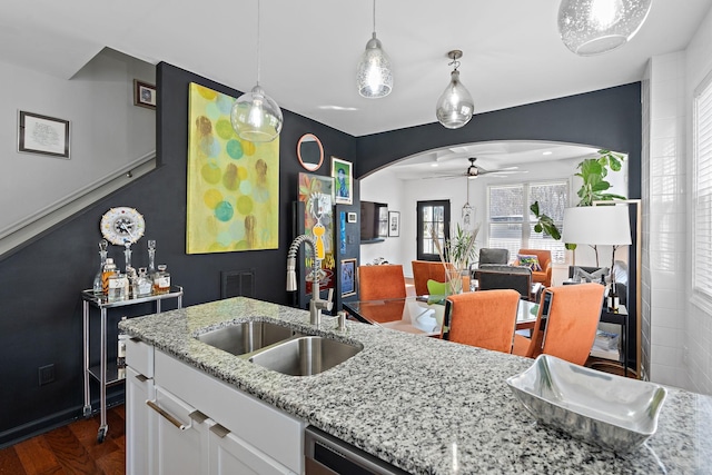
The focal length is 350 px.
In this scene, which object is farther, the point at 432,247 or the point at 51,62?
the point at 432,247

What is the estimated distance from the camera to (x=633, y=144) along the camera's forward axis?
119 inches

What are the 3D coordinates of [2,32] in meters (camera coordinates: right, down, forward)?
(-2.27, -1.31, 2.21)

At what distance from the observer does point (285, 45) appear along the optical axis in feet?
7.97

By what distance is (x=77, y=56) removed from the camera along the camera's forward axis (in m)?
2.50

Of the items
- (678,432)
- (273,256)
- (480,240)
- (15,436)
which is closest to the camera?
(678,432)

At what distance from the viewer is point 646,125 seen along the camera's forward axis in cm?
278

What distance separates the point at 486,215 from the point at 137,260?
6.65 m

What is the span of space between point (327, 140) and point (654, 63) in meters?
3.12

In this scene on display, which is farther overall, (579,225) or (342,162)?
(342,162)

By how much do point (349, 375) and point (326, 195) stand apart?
322cm

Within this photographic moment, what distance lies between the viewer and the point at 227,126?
10.1 ft

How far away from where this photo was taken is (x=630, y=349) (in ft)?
10.3

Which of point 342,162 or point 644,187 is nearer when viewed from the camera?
point 644,187

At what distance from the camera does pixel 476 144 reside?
12.6 ft

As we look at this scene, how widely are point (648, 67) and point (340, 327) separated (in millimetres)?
3140

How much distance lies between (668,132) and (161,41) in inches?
144

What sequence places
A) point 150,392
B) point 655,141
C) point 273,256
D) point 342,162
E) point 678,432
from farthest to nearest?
point 342,162 → point 273,256 → point 655,141 → point 150,392 → point 678,432

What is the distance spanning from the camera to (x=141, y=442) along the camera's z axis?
1.47 meters

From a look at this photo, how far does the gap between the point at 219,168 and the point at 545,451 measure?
3.00 meters

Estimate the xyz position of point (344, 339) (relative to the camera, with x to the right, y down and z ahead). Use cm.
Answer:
(-5, 40, 134)

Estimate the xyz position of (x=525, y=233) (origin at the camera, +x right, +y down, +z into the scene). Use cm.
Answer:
(343, -9, 697)

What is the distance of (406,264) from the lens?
8711 mm
